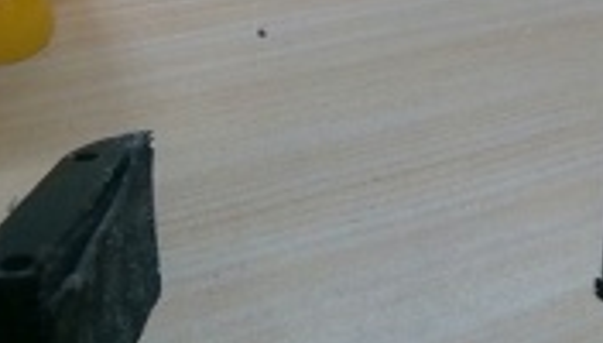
1. The point at (460, 121) is it farther from camera than the point at (56, 210)?
Yes.
2. The point at (296, 279) is it farther from camera than the point at (262, 39)?
No.
3. What's the distance from my viewpoint to the point at (282, 135), in cm? Tell me briefly.
Close to 18.3cm.
4. Distance of the point at (29, 15) from the lens, in cm? Tell me briefly.
17.9cm or so.
